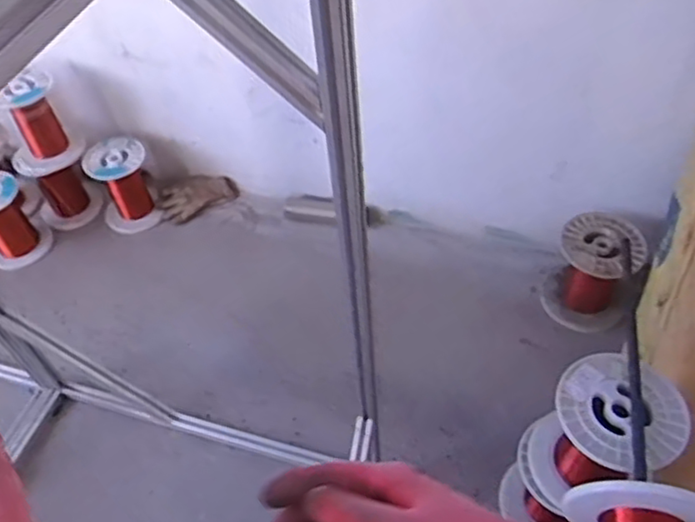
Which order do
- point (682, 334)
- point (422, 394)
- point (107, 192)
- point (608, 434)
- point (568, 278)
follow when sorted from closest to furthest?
1. point (608, 434)
2. point (682, 334)
3. point (422, 394)
4. point (568, 278)
5. point (107, 192)

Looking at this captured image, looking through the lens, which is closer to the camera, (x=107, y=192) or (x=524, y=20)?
(x=524, y=20)

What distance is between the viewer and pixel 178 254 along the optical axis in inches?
75.01

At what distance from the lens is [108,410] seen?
1.52m

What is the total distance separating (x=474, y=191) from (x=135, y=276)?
1.00m

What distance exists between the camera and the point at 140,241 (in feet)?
6.21

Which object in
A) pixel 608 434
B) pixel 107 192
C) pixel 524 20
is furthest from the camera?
pixel 107 192

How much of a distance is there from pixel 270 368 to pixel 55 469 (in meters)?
0.53

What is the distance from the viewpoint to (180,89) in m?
1.72

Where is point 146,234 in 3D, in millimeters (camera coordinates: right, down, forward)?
(-588, -77, 1893)

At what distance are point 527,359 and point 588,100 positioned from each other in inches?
24.54

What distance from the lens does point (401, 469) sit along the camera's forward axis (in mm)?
386

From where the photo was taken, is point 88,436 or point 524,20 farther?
point 88,436

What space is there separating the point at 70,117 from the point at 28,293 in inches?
20.27

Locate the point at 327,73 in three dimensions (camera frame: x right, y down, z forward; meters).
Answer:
(-0.019, -0.176, 0.611)

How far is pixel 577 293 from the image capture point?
1577mm

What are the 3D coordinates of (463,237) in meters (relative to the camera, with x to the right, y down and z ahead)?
(0.316, -0.064, 1.759)

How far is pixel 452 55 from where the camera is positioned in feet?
4.78

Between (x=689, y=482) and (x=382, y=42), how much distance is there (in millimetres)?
1097

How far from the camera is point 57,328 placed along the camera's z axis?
1684 mm

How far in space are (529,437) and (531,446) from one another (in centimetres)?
1.9

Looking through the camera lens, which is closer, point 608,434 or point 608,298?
point 608,434

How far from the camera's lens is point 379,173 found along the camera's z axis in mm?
1731
